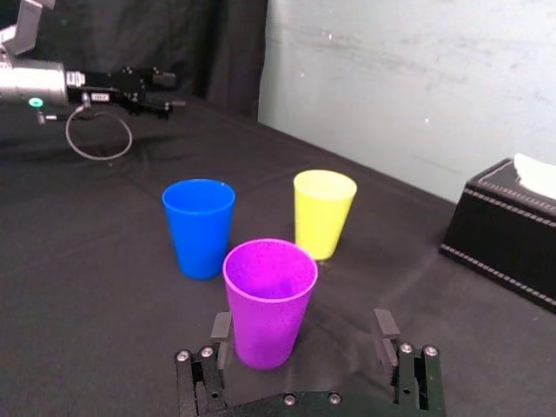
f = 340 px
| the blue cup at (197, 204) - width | 51 mm |
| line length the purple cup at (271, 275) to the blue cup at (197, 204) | 119 mm |
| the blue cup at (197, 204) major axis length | 96 mm |
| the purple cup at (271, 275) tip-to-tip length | 94 mm |
